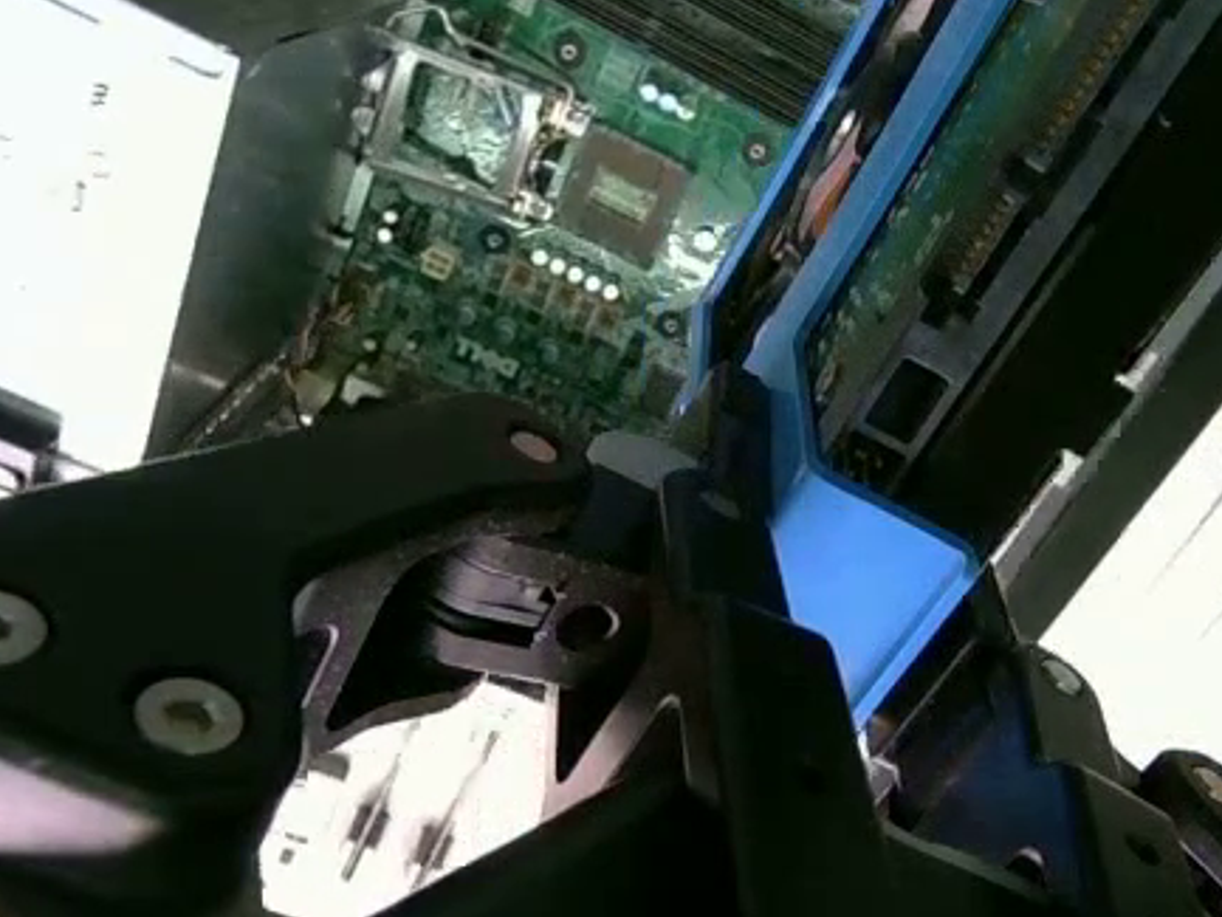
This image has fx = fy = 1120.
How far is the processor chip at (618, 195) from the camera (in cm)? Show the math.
True span ~ 4.0 cm
Edges: (570, 175), (671, 218)
Span in pixels = sqrt((671 - 570)**2 + (218 - 175)**2) = 110 px
Distance from the camera = focal length * true span / span in pixels = 1120 * 4.0 / 110 = 40.7 cm
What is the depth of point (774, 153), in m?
0.41
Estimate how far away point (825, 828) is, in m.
0.08
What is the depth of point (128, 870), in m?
0.06
